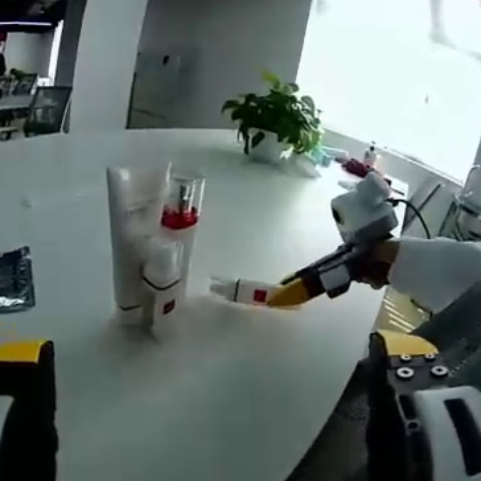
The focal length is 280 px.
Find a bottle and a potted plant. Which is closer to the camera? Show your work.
Bottle: at (163, 266), depth ≈ 23.6 cm
Potted plant: at (278, 120), depth ≈ 98.7 cm
Depths: 23.6 < 98.7
Closer: bottle
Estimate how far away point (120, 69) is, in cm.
257.8
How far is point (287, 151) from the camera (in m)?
1.068
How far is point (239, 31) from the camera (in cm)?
254.5
